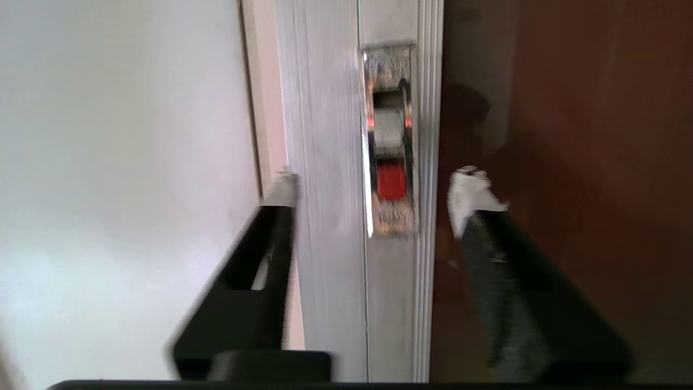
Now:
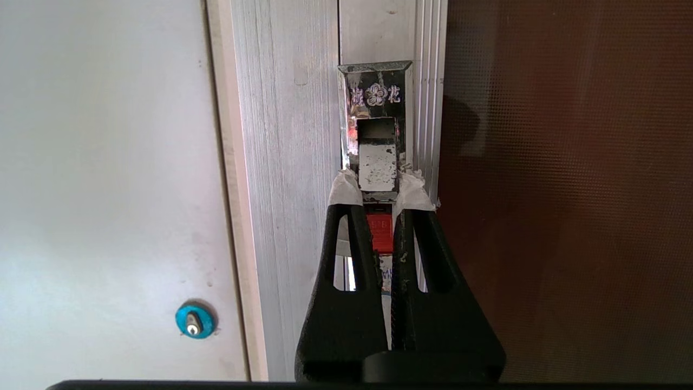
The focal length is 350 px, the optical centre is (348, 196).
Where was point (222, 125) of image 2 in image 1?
[255, 112]
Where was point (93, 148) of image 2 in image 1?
[143, 134]
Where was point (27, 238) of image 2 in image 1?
[87, 214]
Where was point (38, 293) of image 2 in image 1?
[96, 263]
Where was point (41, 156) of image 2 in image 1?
[99, 141]
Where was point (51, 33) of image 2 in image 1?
[108, 31]
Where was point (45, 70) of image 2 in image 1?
[103, 64]
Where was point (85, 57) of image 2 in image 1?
[136, 52]
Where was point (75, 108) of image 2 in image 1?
[127, 97]
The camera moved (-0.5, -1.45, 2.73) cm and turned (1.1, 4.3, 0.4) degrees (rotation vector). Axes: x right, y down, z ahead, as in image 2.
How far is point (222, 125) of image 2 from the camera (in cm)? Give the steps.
Same point in image 1: (255, 112)
Lens distortion: small
With the camera's turn undone = (255, 112) rotated by (-1.1, -4.3, -0.4) degrees = (226, 118)
Parallax in y = 118 - 125 = -7 px, too small to triangulate
Estimated depth ≈ 36.2 cm
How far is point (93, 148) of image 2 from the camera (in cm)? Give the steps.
Same point in image 1: (143, 134)
Lens distortion: small
With the camera's turn undone = (143, 134) rotated by (-1.1, -4.3, -0.4) degrees = (106, 140)
Parallax in x = 106 - 93 = 13 px
Pixels from centre = 106 - 348 = -242 px
Depth = (focal length * move right - pixels from centre * move ahead) / parallax = (350 * (-0.5) - (-242) * 2.73) / 13 = (-175 - (-660.66)) / 13 = 485.66 / 13 = 37.4 cm
